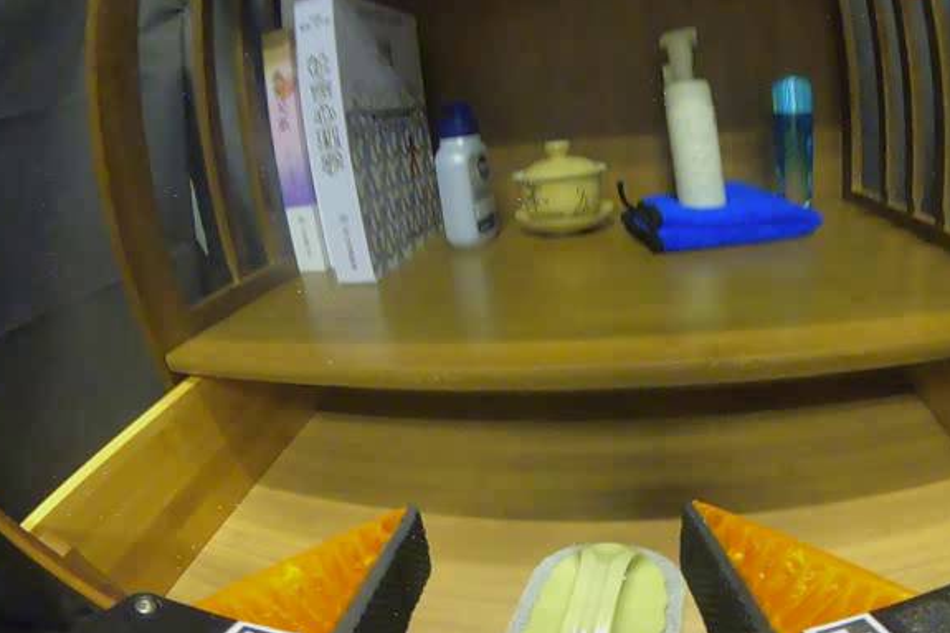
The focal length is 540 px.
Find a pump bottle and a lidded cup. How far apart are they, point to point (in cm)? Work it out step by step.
Pump bottle: at (693, 123), depth ~ 43.7 cm
Lidded cup: at (562, 185), depth ~ 43.3 cm
Difference across the image ~ 13.2 cm
Depth difference = 43.7 - 43.3 = 0.4 cm
Distance = sqrt(difference across the image**2 + depth difference**2) = sqrt(13.2**2 + 0.4**2) = 13.2 cm
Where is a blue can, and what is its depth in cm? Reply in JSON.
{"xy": [793, 138], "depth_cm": 42.0}
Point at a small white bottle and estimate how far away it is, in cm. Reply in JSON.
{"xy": [465, 177], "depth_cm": 42.7}
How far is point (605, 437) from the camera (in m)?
0.349
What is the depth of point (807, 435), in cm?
31.9
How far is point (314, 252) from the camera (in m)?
0.434
